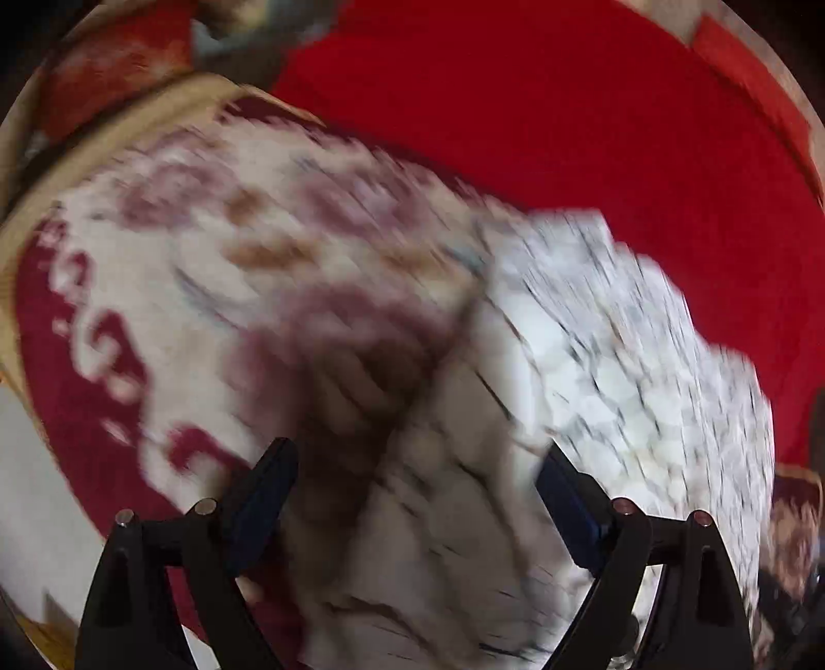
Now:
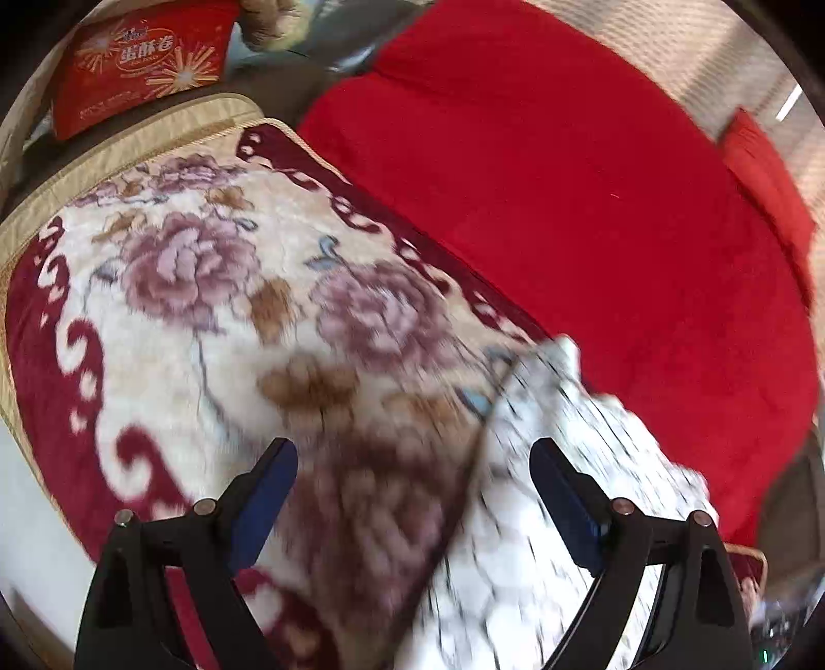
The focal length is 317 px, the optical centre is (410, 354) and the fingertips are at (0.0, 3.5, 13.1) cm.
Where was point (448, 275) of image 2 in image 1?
[425, 168]
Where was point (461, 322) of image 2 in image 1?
[443, 201]
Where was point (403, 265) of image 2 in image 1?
[377, 164]
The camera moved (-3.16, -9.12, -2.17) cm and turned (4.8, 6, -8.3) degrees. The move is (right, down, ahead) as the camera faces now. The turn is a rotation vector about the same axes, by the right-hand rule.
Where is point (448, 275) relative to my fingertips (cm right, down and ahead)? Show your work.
Same point in image 1: (425, 168)
Lens distortion: too large to triangulate
Depth by eye ≈ 35.7 cm
Right of the camera ≈ 4.4 cm
Down from the camera ≈ -9.1 cm
Offset = (right, down, depth) - fingertips = (4.4, -9.1, 35.7) - (0.0, 3.5, 13.1) = (4.4, -12.6, 22.6) cm
Between the fingers? no
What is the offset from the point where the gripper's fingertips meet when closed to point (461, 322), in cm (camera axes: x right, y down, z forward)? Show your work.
Same point in image 1: (443, 201)
Lens distortion: too large to triangulate
Depth by eye ≈ 32.2 cm
Right of the camera = (x - centre x) · depth / focal length = (461 - 410) · 32.2 / 317 = 5.2 cm
Down from the camera = (y - centre y) · depth / focal length = (322 - 354) · 32.2 / 317 = -3.3 cm
Offset = (right, down, depth) - fingertips = (5.2, -3.3, 32.2) - (0.0, 3.5, 13.1) = (5.2, -6.8, 19.1) cm
Between the fingers? no
